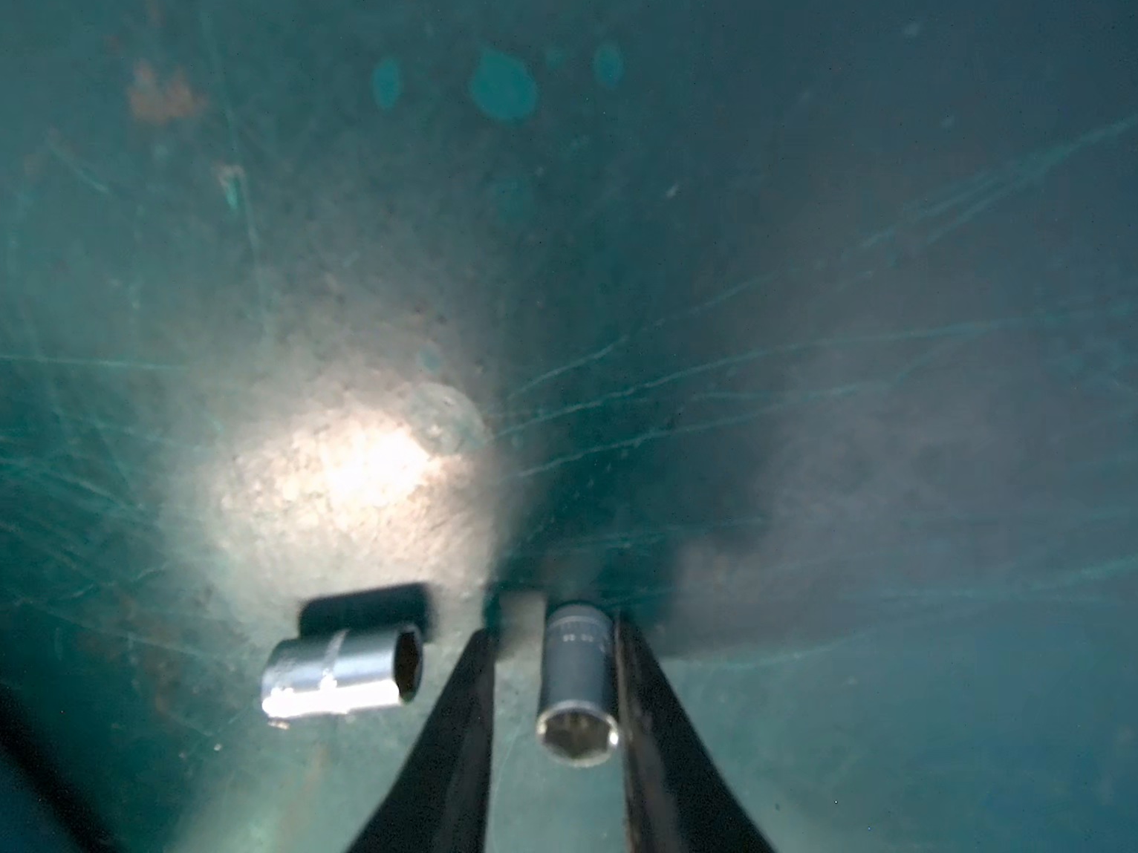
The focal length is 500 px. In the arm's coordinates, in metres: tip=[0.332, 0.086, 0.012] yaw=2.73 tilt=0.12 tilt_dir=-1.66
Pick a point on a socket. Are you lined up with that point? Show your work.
Socket: pixel (578, 680)
Where the gripper would land: (569, 683)
Gap right in the picture ~ 0.000 m
Gap up in the picture ~ 0.014 m
Picture right, in the arm's axes = (cos(yaw), sin(yaw)) = (cos(2.73), sin(2.73)) = (-0.916, 0.400)
Picture up, in the arm's axes = (-sin(yaw), cos(yaw)) = (-0.400, -0.916)
Move = gap right * picture right + gap up * picture up = 0.000 * (-0.916, 0.400) + 0.014 * (-0.400, -0.916) = (-0.006, -0.013) m
Target = tip + move = (0.332, 0.086) + (-0.006, -0.013) = (0.326, 0.073) m
Length of the move = sqrt((-0.006)**2 + (-0.013)**2) = 0.014 m
Lined up (within 0.02 m)? 0.014 < 0.02, so yes
